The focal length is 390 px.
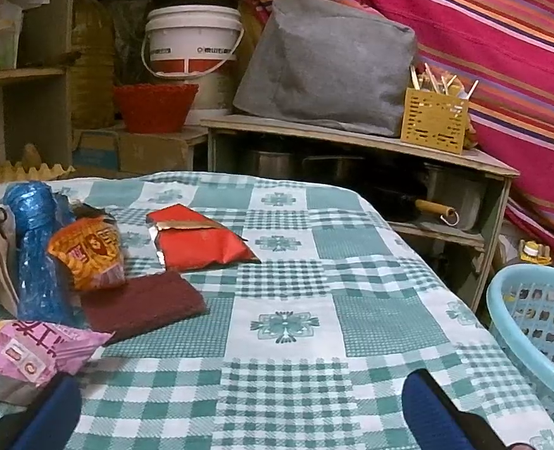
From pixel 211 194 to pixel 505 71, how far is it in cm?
104.0

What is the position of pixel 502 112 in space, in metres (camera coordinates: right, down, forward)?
(0.720, -0.365, 1.055)

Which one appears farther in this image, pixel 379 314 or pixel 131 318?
pixel 379 314

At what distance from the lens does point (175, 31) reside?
102.3 centimetres

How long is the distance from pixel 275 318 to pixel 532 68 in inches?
48.81

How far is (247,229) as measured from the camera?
45.6 centimetres

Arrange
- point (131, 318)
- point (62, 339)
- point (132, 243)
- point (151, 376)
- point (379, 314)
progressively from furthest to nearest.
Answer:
point (132, 243) > point (379, 314) > point (131, 318) > point (151, 376) > point (62, 339)

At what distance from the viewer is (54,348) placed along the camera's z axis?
0.183 metres

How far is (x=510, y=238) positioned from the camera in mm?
1249

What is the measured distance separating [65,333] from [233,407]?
106mm

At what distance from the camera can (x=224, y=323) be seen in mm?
271

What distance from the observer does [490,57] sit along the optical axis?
1.012 metres

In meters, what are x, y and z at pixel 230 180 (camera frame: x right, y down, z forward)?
(-0.071, -0.069, 0.594)

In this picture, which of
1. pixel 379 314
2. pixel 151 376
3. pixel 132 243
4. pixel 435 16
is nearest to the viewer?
pixel 151 376

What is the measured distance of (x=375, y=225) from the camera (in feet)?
1.591

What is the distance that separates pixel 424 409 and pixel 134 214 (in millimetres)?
443

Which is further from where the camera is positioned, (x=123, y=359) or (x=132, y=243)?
(x=132, y=243)

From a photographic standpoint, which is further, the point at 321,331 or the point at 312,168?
the point at 312,168

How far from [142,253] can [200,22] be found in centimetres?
89.4

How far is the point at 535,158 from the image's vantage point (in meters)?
1.070

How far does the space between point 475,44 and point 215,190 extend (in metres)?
0.986

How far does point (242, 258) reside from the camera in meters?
0.365

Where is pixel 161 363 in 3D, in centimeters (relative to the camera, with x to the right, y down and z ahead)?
(-7.1, 8.6, 22.4)
